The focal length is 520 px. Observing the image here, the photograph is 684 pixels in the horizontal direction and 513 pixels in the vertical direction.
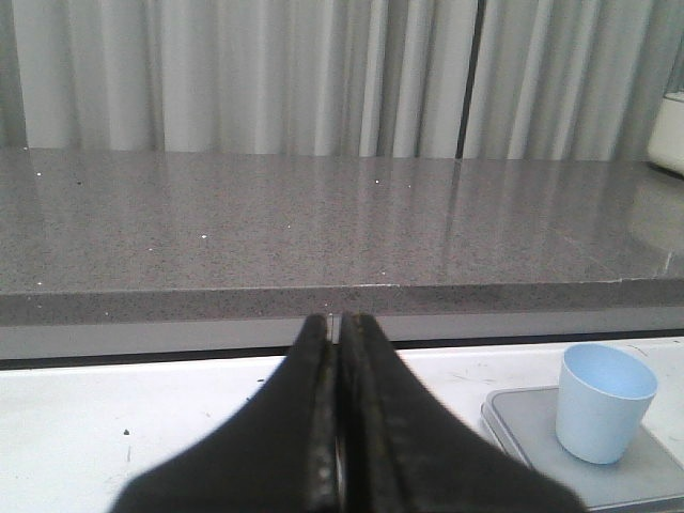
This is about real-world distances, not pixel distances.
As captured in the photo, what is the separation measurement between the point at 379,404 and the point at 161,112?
117.1 cm

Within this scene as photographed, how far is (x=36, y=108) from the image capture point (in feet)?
3.517

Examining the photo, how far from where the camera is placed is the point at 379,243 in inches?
29.36

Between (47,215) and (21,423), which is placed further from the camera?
(47,215)

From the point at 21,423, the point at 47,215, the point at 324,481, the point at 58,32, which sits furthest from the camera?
the point at 58,32

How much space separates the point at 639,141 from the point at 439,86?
1.797ft

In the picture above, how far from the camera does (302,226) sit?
789 mm

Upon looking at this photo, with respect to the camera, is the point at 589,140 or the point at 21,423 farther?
the point at 589,140

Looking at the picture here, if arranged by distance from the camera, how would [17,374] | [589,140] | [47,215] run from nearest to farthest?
[17,374], [47,215], [589,140]

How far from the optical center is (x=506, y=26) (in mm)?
1164

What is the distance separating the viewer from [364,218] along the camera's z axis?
83.3cm

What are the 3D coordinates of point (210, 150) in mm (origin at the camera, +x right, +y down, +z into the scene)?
(-297, -185, 1175)

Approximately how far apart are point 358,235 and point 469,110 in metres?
0.606

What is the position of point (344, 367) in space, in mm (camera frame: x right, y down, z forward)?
(0, 28, 109)

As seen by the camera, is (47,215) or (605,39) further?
(605,39)

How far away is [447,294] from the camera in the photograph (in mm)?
645

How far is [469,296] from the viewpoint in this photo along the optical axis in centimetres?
65.1

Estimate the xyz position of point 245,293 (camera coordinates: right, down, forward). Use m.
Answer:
(-0.112, 0.070, 0.604)

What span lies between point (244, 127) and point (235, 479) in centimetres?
115.6

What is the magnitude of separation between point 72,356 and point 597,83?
1.230m

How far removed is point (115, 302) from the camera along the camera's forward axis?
0.585 meters

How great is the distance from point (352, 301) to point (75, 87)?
2.702ft

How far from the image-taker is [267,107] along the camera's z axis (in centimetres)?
114.0
